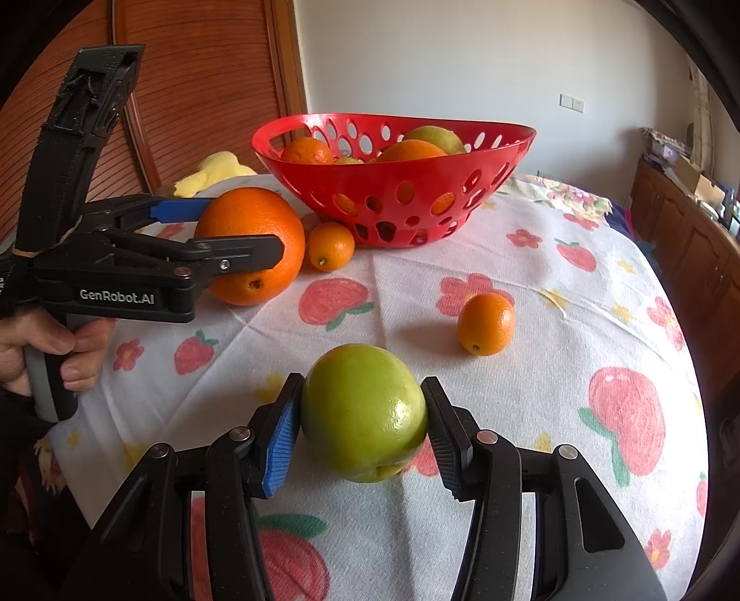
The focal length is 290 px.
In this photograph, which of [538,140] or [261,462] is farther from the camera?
[538,140]

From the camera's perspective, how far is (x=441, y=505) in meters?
0.096

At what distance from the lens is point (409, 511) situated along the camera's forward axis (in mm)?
96

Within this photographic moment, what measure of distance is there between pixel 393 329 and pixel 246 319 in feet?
0.328

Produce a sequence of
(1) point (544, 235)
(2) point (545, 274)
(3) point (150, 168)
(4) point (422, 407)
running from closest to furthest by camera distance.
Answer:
1. (4) point (422, 407)
2. (2) point (545, 274)
3. (1) point (544, 235)
4. (3) point (150, 168)

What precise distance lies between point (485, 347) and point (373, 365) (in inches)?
2.83

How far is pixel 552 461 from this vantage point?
61 millimetres

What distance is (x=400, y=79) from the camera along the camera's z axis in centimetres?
147.7

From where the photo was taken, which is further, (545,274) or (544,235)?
(544,235)

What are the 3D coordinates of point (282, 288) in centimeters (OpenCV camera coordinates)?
(-5.1, -1.0, 17.5)

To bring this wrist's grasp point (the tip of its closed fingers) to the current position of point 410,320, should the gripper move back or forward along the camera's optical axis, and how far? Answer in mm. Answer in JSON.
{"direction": "forward", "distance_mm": 46}

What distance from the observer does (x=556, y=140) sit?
4.332 ft

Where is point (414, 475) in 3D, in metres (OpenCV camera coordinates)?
(0.023, 0.075, 0.108)

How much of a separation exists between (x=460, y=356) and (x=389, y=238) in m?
0.105

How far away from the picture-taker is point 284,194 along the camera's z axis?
0.347 meters

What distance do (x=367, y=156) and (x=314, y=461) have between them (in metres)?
0.316

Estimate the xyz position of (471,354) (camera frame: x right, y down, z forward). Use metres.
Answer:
(0.062, 0.028, 0.153)

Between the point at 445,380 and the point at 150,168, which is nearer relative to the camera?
the point at 445,380

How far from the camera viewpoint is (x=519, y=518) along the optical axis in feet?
0.140

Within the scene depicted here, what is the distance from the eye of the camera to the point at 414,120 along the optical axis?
0.291m

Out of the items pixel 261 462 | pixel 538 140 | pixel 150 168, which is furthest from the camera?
pixel 538 140

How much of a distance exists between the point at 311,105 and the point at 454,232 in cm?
225.9

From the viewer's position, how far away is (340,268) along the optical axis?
0.715ft

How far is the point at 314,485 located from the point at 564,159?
2.161 meters

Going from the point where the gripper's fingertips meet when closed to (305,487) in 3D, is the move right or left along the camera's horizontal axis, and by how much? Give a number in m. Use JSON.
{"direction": "left", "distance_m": 0.027}

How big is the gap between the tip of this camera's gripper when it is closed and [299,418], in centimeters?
3.8

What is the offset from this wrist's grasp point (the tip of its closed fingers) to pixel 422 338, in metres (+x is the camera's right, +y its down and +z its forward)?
(0.034, -0.017, 0.035)
